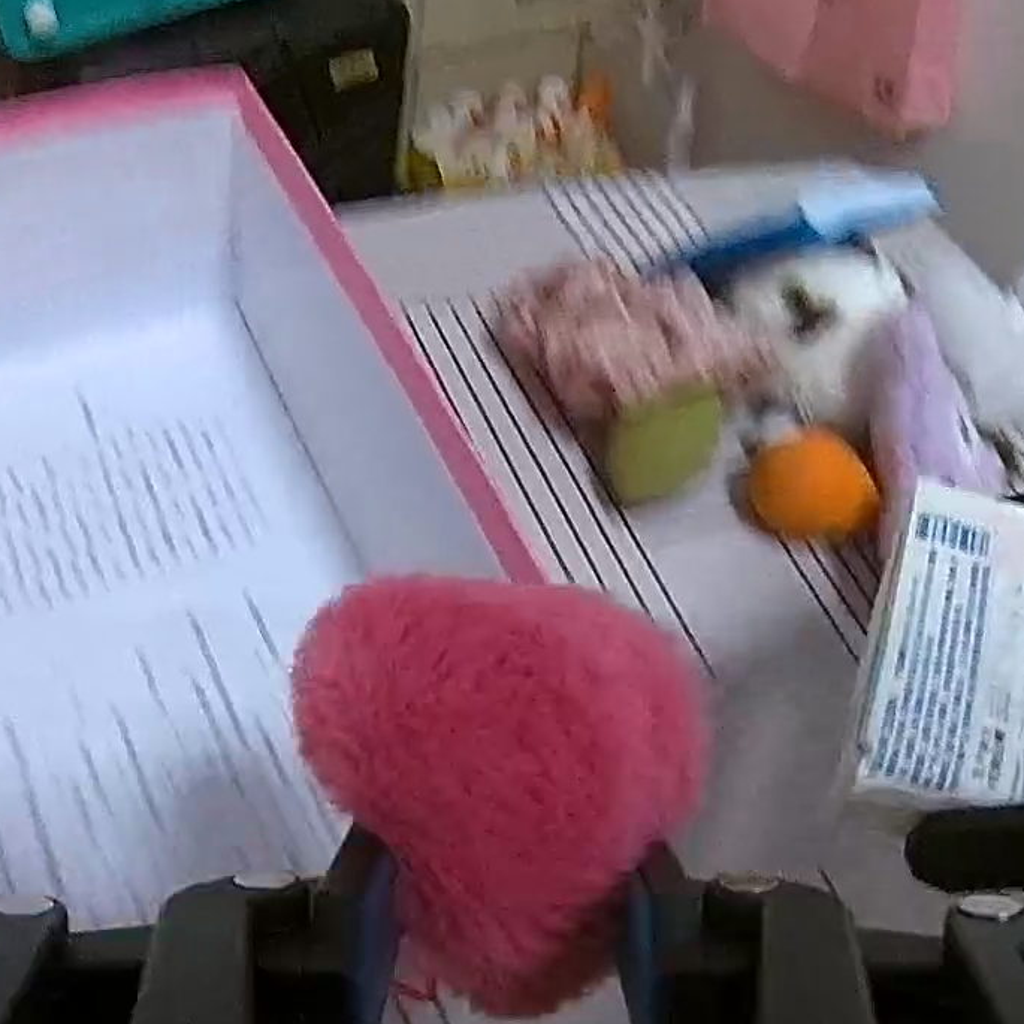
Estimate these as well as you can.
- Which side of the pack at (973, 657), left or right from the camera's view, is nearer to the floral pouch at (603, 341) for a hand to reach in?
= left
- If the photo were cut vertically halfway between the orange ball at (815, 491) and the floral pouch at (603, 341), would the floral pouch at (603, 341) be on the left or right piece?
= left
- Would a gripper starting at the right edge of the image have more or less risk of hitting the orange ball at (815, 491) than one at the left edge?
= more
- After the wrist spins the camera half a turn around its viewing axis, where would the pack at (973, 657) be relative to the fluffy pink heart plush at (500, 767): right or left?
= left
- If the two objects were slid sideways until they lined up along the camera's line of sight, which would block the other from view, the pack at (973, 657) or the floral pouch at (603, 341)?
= the pack
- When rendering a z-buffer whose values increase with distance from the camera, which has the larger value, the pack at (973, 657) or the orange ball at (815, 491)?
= the orange ball
